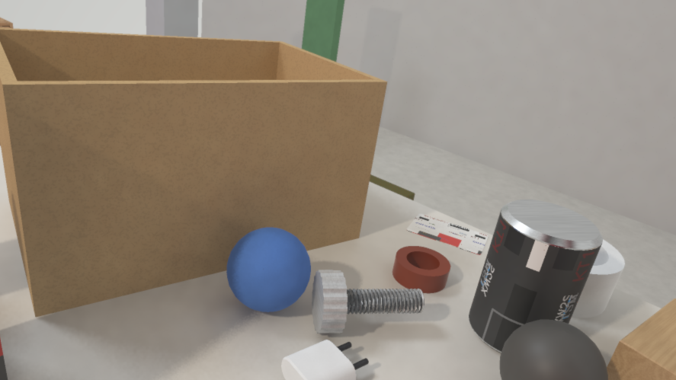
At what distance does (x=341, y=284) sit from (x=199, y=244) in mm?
130

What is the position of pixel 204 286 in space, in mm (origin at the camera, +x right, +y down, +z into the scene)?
(-113, 82, 412)

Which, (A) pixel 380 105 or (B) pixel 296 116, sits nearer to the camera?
(B) pixel 296 116

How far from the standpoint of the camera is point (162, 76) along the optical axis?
524 millimetres

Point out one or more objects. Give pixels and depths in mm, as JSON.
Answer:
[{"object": "ball", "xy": [268, 269], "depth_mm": 357}, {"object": "plug", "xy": [321, 364], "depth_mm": 323}, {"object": "bolt", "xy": [357, 301], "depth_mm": 375}, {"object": "card", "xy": [448, 234], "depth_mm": 561}]

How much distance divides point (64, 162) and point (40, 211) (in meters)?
0.037

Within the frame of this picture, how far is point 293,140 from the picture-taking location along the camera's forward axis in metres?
0.421

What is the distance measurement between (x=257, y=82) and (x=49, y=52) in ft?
0.739

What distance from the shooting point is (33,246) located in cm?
33.1

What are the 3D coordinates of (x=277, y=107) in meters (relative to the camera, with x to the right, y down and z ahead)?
(-0.050, -0.067, 0.398)

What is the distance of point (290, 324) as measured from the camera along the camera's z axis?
384 mm

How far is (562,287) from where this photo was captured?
0.350 metres

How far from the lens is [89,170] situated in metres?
0.332

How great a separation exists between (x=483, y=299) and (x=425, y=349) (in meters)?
0.061

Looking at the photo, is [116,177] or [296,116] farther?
[296,116]

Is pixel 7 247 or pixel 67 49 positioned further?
pixel 67 49

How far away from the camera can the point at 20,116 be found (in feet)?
0.968

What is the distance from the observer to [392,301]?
381mm
